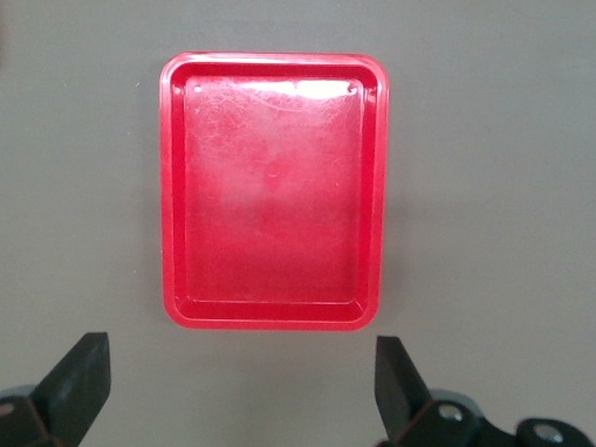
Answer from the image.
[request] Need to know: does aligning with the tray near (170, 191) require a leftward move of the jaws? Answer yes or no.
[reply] yes
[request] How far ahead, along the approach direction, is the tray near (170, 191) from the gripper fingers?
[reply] 14.8 in.
